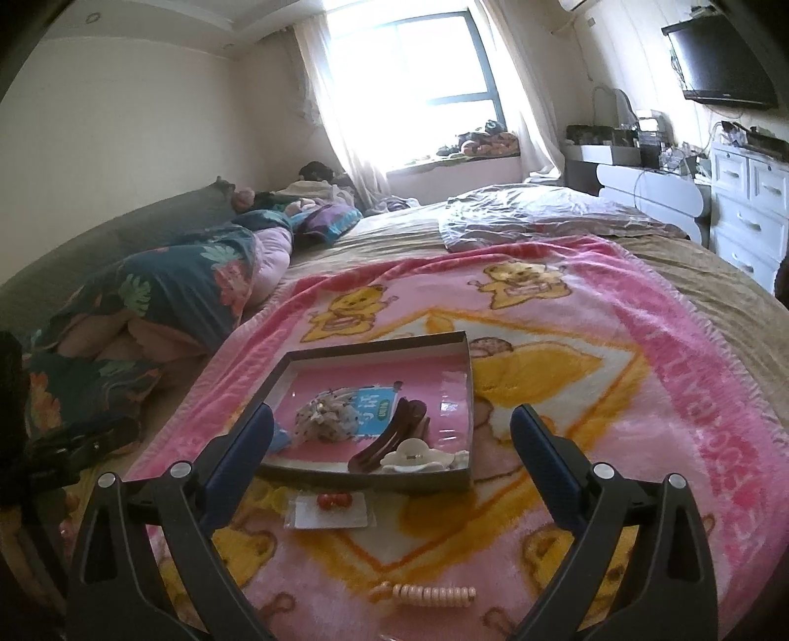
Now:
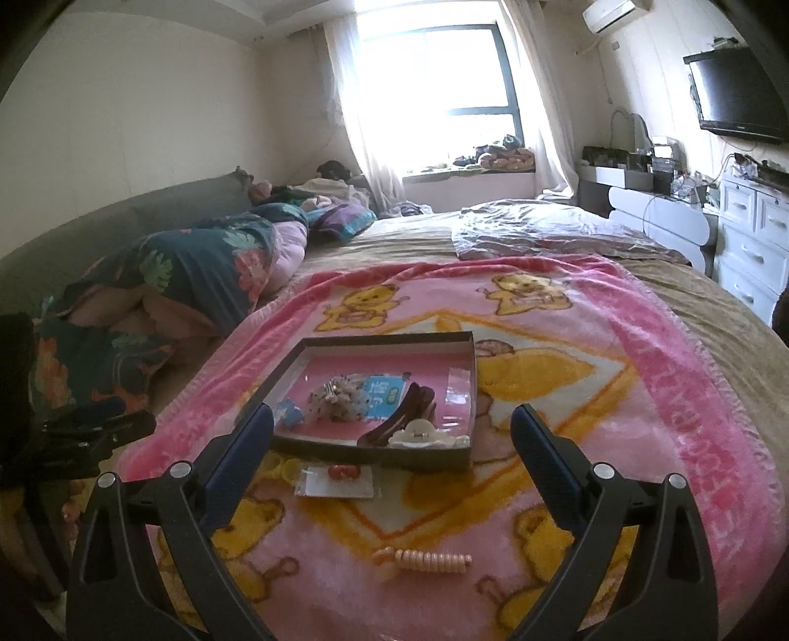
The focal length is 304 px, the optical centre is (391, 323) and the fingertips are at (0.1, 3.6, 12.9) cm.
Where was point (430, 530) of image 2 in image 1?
[430, 560]
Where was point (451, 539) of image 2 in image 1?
[454, 569]
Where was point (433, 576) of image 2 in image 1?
[435, 611]
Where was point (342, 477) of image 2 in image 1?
[332, 507]
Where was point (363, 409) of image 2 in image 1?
[353, 427]
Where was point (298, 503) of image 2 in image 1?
[289, 536]
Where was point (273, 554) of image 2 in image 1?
[268, 590]
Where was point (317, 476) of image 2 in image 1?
[307, 506]
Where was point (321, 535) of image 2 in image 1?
[315, 569]
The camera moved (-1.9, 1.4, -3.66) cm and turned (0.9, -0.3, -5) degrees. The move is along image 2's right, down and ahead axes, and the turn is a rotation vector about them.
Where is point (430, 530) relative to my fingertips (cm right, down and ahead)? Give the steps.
Same point in image 1: (430, 560)
Lens distortion: too large to triangulate
Estimated depth ~ 22.8 cm
Right of the camera ~ 3.5 cm
Down from the camera ~ 18.8 cm
Offset = (right, down, depth) - fingertips = (3.5, 18.8, 22.8) - (0.1, 3.6, 12.9) = (3.4, 15.2, 9.9) cm
Is that point where the fingertips would close? no
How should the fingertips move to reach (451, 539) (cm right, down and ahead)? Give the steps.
Same point in image 1: (454, 569)
Lens distortion: too large to triangulate
Estimated depth ~ 21.4 cm
Right of the camera ~ 5.3 cm
Down from the camera ~ 19.0 cm
Offset = (right, down, depth) - fingertips = (5.3, 19.0, 21.4) - (0.1, 3.6, 12.9) = (5.2, 15.4, 8.5) cm
Is that point where the fingertips would close? no
